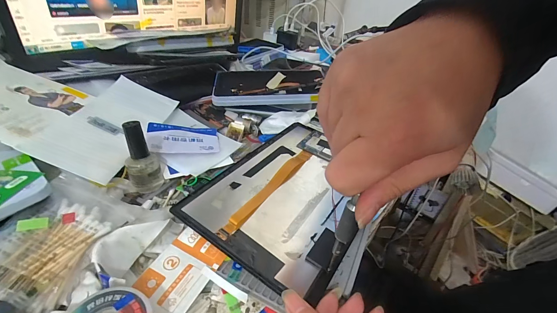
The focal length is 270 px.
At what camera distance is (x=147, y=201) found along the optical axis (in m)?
0.28

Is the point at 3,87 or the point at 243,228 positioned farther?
the point at 3,87

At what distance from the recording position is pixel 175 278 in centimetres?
22.0

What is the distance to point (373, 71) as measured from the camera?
14.5 cm

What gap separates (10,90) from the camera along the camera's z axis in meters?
0.31

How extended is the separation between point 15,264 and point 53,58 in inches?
13.20

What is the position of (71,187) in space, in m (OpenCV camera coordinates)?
(-0.182, 0.027, 0.238)

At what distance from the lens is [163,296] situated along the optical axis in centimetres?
20.9

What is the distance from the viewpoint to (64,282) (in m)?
0.19

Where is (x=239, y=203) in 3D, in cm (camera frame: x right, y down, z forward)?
(-4.0, 4.8, 27.9)

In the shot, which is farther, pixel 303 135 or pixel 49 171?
pixel 303 135

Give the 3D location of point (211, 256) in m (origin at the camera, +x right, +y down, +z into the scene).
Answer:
(-0.058, 0.088, 0.237)

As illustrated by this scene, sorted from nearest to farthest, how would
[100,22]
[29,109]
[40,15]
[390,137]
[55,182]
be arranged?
[390,137] → [55,182] → [29,109] → [40,15] → [100,22]

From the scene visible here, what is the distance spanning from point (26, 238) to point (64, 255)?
30 mm

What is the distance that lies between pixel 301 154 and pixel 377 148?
0.749 ft

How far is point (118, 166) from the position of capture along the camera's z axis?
0.28m

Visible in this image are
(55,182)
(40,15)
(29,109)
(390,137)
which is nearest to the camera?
(390,137)

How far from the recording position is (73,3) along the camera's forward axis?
38.9 centimetres

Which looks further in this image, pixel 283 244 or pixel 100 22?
pixel 100 22

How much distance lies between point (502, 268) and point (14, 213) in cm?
109.5

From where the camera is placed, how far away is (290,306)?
20.0 centimetres

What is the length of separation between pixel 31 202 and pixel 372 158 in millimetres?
252

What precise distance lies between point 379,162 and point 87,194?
243 millimetres
